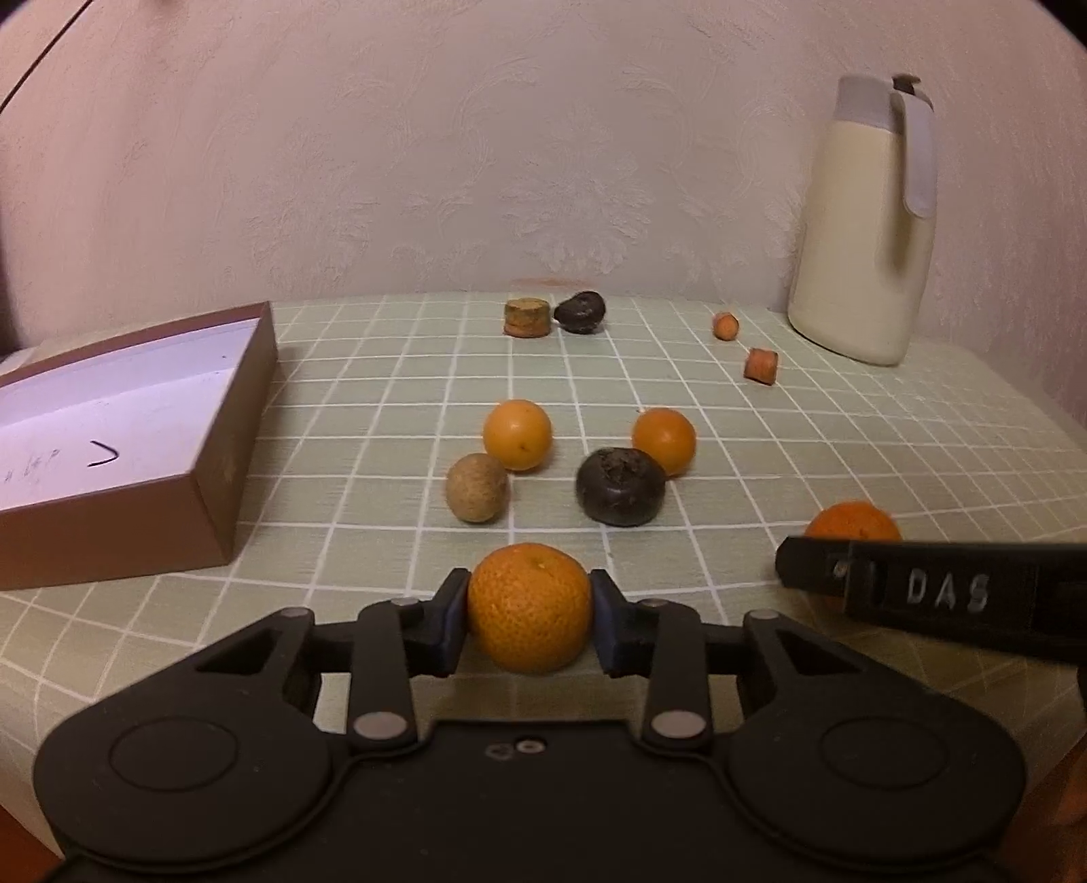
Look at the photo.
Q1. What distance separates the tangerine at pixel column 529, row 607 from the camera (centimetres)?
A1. ~12.5 cm

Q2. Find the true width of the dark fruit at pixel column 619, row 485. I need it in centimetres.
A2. ~3.8 cm

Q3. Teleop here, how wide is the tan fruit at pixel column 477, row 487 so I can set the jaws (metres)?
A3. ~0.025 m

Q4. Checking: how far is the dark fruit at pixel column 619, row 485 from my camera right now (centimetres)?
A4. ~20.1 cm

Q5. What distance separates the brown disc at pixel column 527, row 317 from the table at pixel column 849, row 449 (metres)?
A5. ~0.239 m

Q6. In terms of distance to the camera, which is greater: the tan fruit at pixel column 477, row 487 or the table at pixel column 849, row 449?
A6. the table

